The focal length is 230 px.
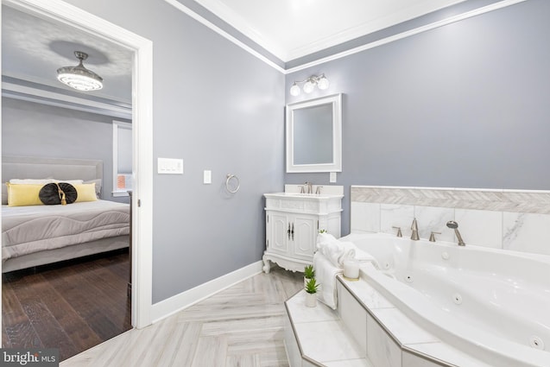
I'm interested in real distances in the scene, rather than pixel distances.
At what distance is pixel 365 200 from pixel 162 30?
2.33m

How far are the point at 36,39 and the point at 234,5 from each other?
225 cm

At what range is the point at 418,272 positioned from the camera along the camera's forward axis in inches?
76.1

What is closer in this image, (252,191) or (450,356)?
(450,356)

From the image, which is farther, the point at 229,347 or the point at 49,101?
the point at 49,101

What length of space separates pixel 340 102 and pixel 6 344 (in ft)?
10.8

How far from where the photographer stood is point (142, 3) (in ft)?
5.47

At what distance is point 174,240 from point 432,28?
290cm

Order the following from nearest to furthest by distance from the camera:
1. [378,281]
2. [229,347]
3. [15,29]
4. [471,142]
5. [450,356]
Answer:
[450,356]
[378,281]
[229,347]
[471,142]
[15,29]

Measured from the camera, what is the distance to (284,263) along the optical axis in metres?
2.50

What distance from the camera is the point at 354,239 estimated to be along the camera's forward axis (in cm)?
208

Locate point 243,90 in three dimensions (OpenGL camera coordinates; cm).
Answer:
(-33, 99, -248)

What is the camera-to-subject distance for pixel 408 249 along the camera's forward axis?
2.04 m

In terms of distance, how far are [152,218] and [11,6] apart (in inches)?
54.0

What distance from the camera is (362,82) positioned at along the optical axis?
2461 millimetres

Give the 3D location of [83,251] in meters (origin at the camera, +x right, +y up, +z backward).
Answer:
(-2.49, -0.88, -3.04)

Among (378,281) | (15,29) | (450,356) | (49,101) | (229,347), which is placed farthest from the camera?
(49,101)

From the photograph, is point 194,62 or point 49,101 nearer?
point 194,62

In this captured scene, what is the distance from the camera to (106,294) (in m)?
2.20

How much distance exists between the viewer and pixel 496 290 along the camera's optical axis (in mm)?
1580

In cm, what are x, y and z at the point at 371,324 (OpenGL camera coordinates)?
(45, -65, -109)

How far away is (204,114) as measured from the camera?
6.85ft

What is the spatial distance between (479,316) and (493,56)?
1.93 m
